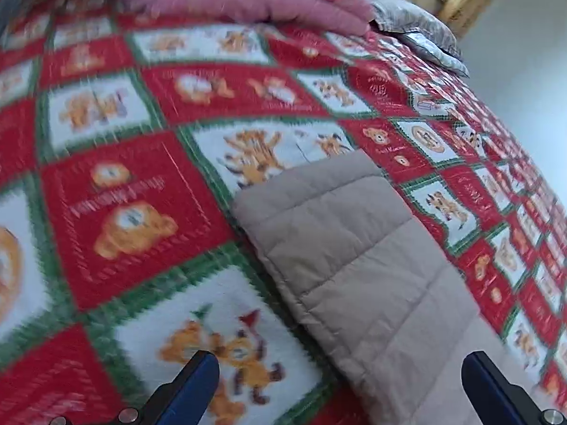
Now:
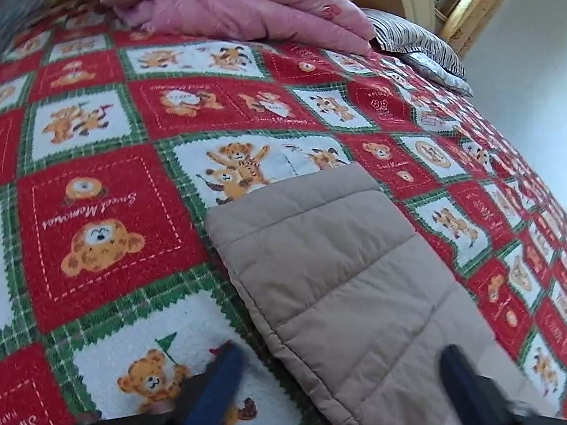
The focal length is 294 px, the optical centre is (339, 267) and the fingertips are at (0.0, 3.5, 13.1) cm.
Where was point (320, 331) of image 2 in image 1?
[338, 301]
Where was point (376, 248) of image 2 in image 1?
[380, 229]
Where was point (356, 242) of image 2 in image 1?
[364, 223]
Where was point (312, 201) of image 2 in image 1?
[325, 186]
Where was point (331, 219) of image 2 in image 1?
[343, 202]
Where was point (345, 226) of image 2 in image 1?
[354, 209]
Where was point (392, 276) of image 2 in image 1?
[394, 254]
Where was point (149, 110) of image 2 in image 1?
[164, 97]
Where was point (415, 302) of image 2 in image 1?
[413, 277]
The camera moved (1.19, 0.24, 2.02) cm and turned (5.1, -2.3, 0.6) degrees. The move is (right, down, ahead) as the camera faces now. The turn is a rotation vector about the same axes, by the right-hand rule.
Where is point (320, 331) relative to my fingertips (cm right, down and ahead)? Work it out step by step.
In image 1: (338, 301)
Lens distortion: small
Without the rotation = (338, 301) rotated by (-5.1, 2.3, -0.6) degrees = (350, 328)
Parallax in x = 350 - 320 = 30 px
Pixels from centre = 350 - 339 = 11 px
Depth = (focal length · move right - pixels from centre · move ahead) / parallax = (294 · 1.19 - 11 · 2.02) / 30 = (349.86 - 22.22) / 30 = 327.64 / 30 = 10.9 cm
Right of the camera = (x - centre x) · depth / focal length = (320 - 339) · 10.9 / 294 = -0.7 cm
Down from the camera = (y - centre y) · depth / focal length = (331 - 267) · 10.9 / 294 = 2.4 cm
From the fingertips = (right, down, depth) - fingertips = (-0.7, 2.4, 10.9) - (0.0, 3.5, 13.1) = (-0.7, -1.1, -2.2) cm
If I closed now, would that point be between the fingertips? maybe
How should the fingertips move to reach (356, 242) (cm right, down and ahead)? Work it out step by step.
In image 1: (364, 223)
Lens distortion: small
Without the rotation = (364, 223) rotated by (-5.1, 2.3, -0.6) degrees = (375, 249)
Parallax in x = 375 - 356 = 19 px
Pixels from centre = 375 - 339 = 36 px
Depth = (focal length · move right - pixels from centre · move ahead) / parallax = (294 · 1.19 - 36 · 2.02) / 19 = (349.86 - 72.72) / 19 = 277.14 / 19 = 14.6 cm
Right of the camera = (x - centre x) · depth / focal length = (356 - 339) · 14.6 / 294 = 0.8 cm
Down from the camera = (y - centre y) · depth / focal length = (242 - 267) · 14.6 / 294 = -1.2 cm
From the fingertips = (right, down, depth) - fingertips = (0.8, -1.2, 14.6) - (0.0, 3.5, 13.1) = (0.8, -4.7, 1.5) cm
If I closed now, would that point be between the fingertips? no
